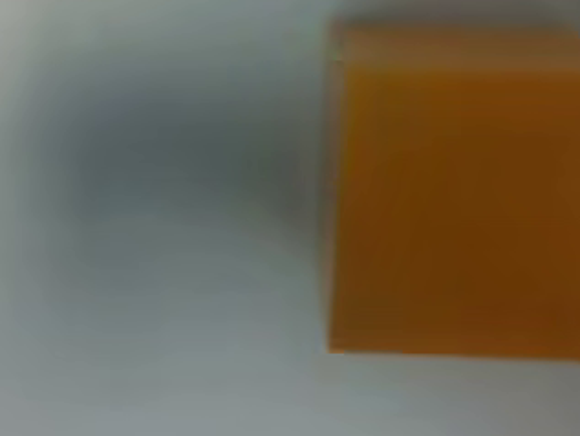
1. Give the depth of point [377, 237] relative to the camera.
From the lens, point [377, 237] is about 14.8 centimeters away.
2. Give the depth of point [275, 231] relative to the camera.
From the lens, point [275, 231] is about 19.1 centimeters away.
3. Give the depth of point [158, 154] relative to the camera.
From the lens, point [158, 154] is about 18.7 centimeters away.
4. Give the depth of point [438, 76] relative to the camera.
From the lens, point [438, 76] is about 14.4 centimeters away.
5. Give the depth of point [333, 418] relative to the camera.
From the lens, point [333, 418] is about 20.0 centimeters away.
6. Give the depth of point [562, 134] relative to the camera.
From the lens, point [562, 134] is about 14.7 centimeters away.
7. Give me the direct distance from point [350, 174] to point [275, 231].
The vector from point [350, 174] to point [275, 231] has a length of 4.7 centimeters.
